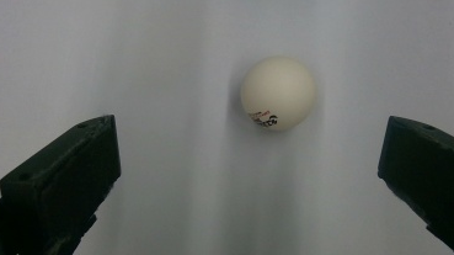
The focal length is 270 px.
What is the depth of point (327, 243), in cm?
14.8
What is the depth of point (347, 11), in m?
0.172
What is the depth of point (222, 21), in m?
0.183
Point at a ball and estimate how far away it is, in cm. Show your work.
Location: (277, 93)
Endpoints: (253, 68), (305, 119)
Apparent size = sqrt((305 - 253)^2 + (119 - 68)^2) = 73 px
Physical size ≈ 3.7 cm
Depth = focal length * physical size / apparent size = 270 * 3.7 / 73 = 13.7 cm
